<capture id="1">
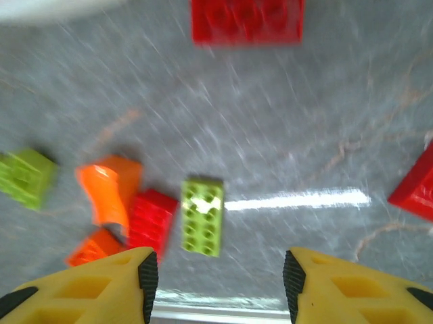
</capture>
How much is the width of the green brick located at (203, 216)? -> Around 1.3 in
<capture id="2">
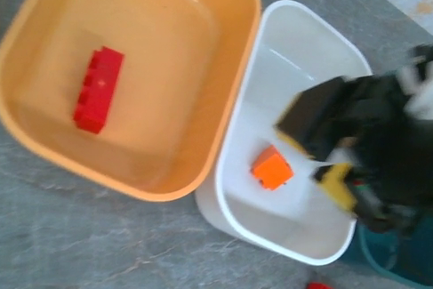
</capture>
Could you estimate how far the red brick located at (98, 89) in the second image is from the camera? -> Around 10.7 in
